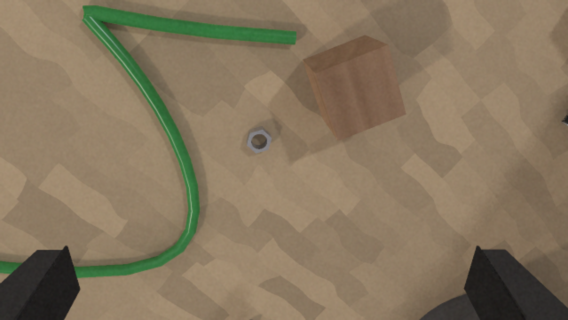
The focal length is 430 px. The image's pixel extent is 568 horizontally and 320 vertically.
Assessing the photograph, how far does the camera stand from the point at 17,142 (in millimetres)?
175

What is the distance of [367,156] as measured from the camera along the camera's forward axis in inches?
7.79

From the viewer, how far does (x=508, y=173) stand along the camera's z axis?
212 millimetres

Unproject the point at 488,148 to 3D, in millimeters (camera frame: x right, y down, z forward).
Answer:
(98, -5, 205)

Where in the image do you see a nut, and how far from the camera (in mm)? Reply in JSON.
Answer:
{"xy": [263, 146], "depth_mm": 186}

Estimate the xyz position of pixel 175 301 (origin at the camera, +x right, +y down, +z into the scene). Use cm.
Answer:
(-5.5, 7.1, 21.6)

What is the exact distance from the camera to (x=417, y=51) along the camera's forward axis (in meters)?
0.18

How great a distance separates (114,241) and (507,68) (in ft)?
0.64

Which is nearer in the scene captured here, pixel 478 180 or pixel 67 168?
pixel 67 168

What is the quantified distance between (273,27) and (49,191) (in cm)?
11.9

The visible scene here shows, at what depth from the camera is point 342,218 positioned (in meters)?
0.21

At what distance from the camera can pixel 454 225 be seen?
0.22 meters

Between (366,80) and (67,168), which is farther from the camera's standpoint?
(67,168)

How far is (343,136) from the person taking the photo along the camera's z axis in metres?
0.16

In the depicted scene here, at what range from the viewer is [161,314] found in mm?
218

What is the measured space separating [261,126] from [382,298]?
12.0 cm

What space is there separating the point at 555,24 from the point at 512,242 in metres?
0.11

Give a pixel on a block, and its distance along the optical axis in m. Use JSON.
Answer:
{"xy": [355, 86], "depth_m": 0.155}
